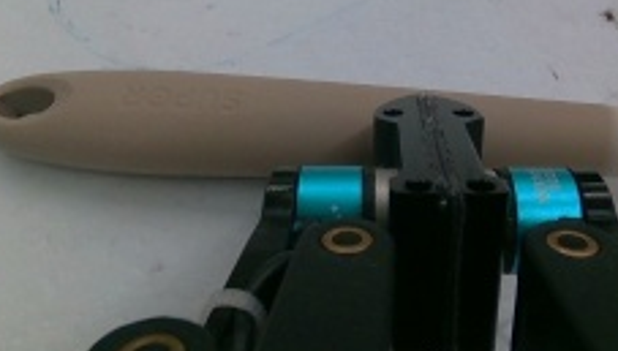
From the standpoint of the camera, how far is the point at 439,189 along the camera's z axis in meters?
0.074

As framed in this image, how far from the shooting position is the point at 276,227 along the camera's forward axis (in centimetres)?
8.1

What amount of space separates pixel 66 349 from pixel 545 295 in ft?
0.267

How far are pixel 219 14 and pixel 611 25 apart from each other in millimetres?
99

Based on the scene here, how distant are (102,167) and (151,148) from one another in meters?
0.012

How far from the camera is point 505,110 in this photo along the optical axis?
0.098 metres

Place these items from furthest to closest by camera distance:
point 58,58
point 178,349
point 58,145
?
point 58,58
point 58,145
point 178,349

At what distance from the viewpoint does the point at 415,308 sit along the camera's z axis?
0.254 ft

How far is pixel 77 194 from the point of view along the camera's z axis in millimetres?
122

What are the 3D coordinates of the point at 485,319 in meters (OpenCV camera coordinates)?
(0.023, 0.019, 0.077)

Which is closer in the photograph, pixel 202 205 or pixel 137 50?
pixel 202 205

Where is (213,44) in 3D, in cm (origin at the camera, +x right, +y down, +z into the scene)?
(-2.2, -3.1, 14.1)

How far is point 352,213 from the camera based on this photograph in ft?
0.264

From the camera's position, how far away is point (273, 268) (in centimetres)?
7.4

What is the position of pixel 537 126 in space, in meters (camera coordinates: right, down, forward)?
(0.039, -0.008, 0.097)

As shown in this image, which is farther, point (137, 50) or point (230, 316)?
point (137, 50)

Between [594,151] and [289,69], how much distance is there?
7.0 centimetres

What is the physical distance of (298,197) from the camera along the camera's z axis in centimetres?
8.2

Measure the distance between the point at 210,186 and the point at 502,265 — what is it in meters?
0.065

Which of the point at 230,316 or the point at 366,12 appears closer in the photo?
the point at 230,316

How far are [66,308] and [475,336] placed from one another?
0.072m

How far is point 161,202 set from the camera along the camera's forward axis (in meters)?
0.120

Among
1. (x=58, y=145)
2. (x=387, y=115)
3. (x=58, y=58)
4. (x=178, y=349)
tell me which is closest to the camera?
(x=178, y=349)
